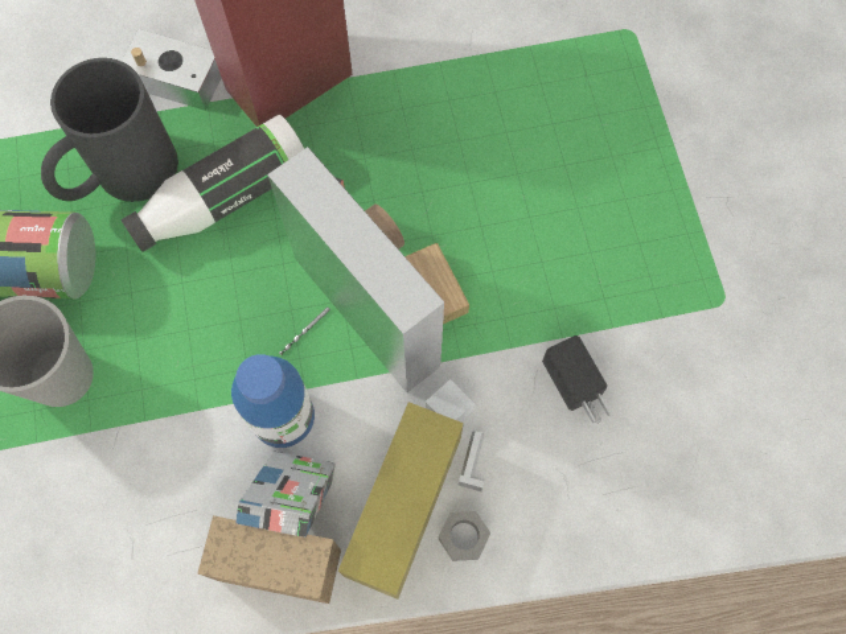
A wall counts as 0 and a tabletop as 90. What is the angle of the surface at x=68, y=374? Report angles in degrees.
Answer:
7
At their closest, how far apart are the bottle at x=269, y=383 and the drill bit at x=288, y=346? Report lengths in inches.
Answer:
0.9
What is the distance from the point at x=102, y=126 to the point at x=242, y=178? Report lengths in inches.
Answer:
5.3
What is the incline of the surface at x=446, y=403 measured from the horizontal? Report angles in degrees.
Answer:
0
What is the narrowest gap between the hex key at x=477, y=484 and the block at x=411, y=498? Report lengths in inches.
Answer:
0.3
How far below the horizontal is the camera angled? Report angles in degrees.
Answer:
70
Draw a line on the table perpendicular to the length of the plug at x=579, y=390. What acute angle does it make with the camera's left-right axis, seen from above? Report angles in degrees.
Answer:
26
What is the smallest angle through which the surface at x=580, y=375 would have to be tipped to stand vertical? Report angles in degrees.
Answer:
90
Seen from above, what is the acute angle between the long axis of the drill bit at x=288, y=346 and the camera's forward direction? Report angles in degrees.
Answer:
44
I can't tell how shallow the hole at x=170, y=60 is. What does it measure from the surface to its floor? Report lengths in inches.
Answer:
0.9
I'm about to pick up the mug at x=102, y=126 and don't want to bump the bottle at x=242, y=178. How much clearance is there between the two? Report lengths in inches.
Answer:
0.5
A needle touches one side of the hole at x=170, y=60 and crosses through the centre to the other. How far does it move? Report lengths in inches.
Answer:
0.8
